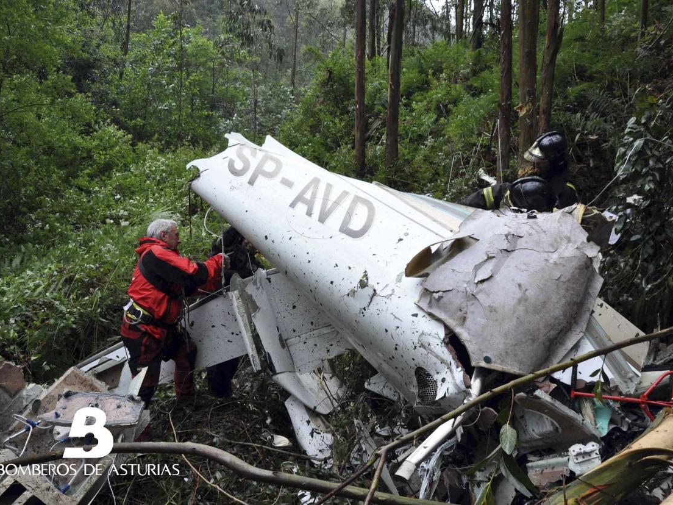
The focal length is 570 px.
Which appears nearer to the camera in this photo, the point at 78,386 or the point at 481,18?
the point at 78,386

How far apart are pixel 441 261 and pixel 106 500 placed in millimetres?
2295

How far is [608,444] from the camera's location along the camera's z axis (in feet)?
7.90

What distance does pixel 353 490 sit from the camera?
1606 mm

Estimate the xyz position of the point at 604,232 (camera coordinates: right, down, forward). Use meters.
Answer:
(1.44, -0.11, 3.02)

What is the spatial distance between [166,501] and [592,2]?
1260 cm

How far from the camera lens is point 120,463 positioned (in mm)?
3149

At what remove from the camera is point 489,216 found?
3.02 m

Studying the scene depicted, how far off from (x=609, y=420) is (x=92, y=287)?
15.3 ft

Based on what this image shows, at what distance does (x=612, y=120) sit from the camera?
6.48 m

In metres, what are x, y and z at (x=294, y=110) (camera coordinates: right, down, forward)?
(-1.06, -3.59, 14.39)

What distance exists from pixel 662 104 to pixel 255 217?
10.1 ft

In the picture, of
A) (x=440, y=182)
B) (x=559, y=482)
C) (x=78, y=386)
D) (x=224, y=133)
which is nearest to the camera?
(x=559, y=482)

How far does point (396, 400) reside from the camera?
3.26 m

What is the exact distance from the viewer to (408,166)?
831cm

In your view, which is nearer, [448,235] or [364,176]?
[448,235]

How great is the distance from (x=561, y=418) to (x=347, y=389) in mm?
1592

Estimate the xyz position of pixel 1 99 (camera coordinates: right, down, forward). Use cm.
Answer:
(-474, -216, 814)

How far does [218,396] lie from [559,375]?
2.73 metres

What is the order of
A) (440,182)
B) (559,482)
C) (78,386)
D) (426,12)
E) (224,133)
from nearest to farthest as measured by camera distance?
(559,482) → (78,386) → (440,182) → (224,133) → (426,12)

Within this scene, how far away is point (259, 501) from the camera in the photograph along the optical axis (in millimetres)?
2986

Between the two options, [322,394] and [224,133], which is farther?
[224,133]

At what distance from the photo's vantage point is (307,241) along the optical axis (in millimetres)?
3528
